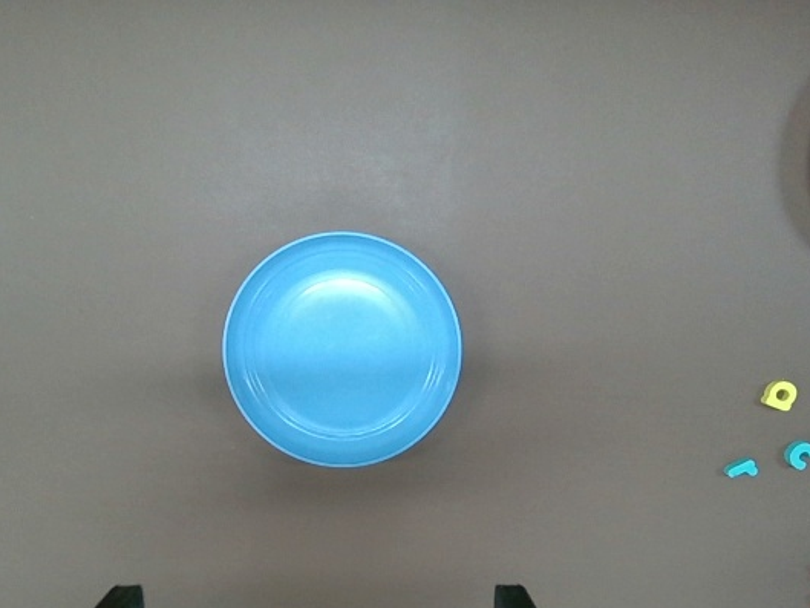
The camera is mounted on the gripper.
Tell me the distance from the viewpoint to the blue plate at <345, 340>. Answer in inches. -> Approximately 20.0 inches.
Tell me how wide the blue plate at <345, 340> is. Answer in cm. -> Approximately 19.7 centimeters.
